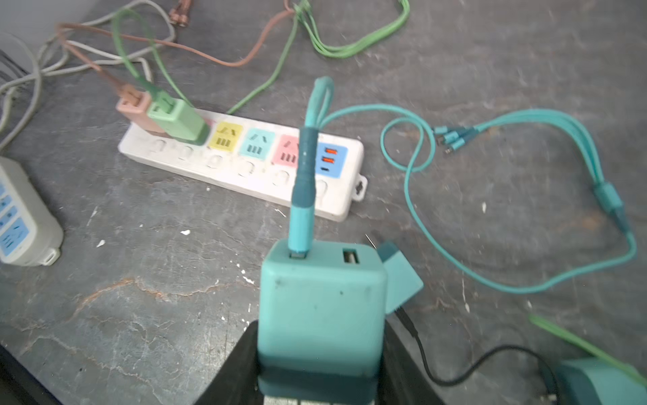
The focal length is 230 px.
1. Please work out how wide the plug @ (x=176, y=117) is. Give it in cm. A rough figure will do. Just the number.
4
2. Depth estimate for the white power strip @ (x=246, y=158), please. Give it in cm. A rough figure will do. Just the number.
25
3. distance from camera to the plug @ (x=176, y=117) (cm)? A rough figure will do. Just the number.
23
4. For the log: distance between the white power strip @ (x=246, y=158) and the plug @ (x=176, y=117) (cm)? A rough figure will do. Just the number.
7
